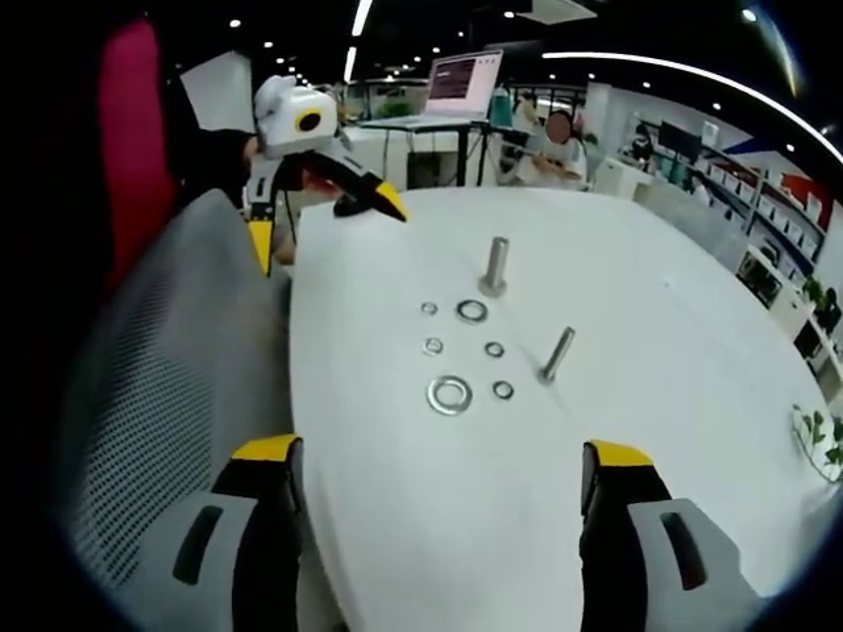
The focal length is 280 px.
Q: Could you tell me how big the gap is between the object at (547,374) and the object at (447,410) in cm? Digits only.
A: 6
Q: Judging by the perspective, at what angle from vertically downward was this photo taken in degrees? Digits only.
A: 48
